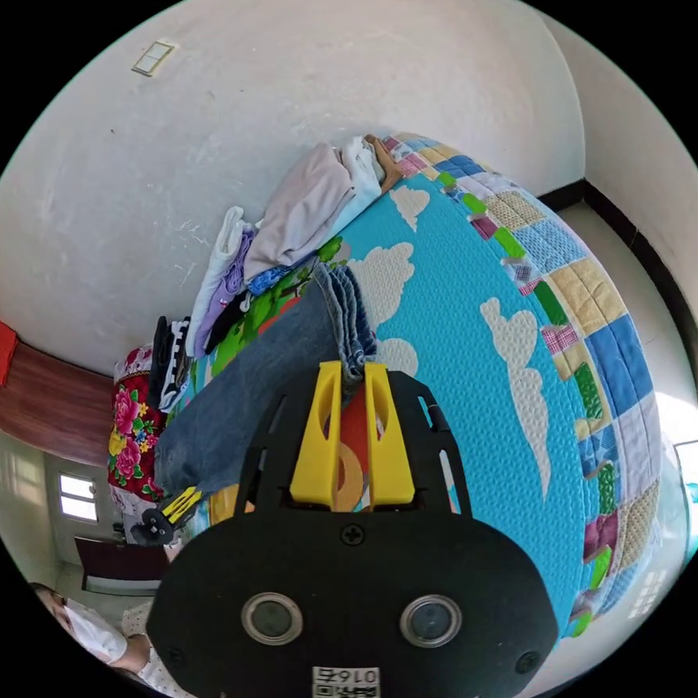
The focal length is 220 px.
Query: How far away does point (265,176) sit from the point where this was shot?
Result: 612 mm
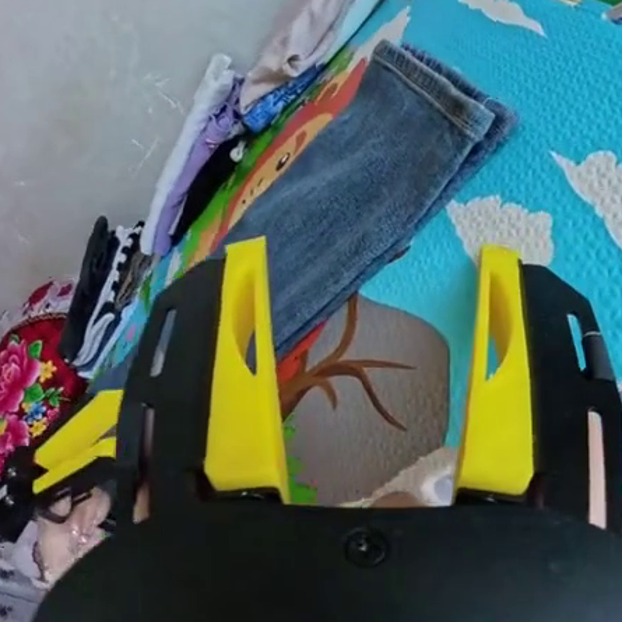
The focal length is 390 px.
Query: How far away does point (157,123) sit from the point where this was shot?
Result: 1167 mm
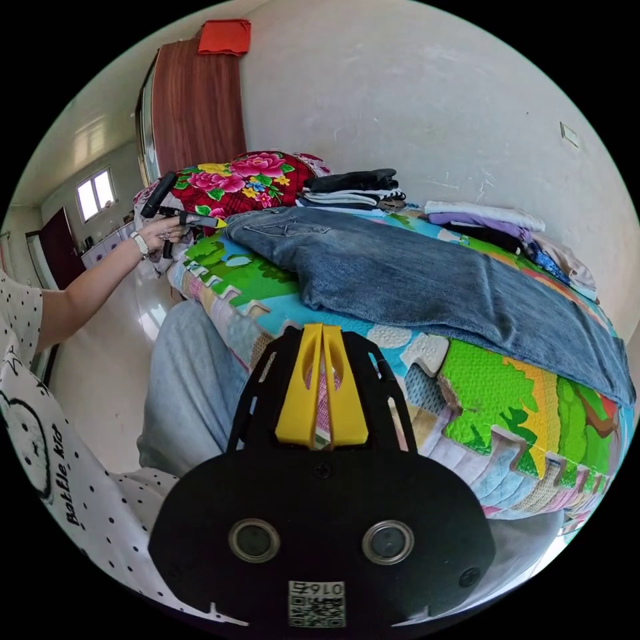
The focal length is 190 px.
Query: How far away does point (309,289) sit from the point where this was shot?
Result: 257 mm
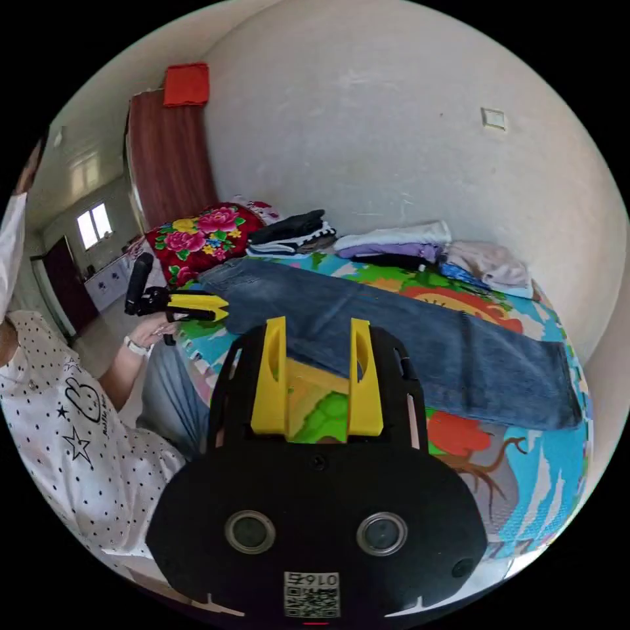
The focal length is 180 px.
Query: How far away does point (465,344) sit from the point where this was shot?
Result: 347 mm
